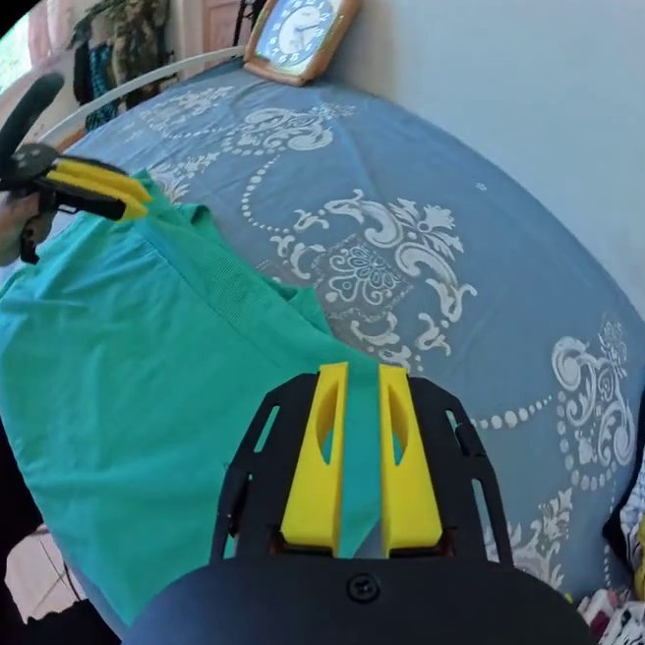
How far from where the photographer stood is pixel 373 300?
0.300 m

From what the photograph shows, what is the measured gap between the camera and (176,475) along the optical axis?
0.644 ft

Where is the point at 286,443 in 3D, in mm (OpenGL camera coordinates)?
(-12, -36, -78)

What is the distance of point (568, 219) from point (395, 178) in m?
0.363

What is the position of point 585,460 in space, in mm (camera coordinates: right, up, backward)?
(322, -156, -205)

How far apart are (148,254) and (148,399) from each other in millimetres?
180

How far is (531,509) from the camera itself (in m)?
0.184

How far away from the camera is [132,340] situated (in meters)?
0.256

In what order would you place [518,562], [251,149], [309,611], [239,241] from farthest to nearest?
[251,149] > [239,241] > [518,562] > [309,611]

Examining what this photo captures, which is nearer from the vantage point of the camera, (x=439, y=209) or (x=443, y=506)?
(x=443, y=506)

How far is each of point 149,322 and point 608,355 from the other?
0.626m

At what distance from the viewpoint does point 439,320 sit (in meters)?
0.291

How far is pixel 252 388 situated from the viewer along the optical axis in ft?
0.764

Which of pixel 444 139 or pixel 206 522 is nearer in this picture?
pixel 206 522

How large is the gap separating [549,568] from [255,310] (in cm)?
42.4

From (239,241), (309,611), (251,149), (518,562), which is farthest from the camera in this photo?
(251,149)

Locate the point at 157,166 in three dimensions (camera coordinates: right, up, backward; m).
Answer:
(-0.304, 0.292, -0.425)

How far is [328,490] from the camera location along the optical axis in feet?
0.205

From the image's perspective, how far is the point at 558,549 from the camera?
6.12 inches

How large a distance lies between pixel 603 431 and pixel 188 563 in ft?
1.673

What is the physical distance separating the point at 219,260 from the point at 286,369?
0.151m

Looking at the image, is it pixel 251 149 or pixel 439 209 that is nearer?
pixel 439 209

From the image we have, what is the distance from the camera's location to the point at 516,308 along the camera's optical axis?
0.996ft
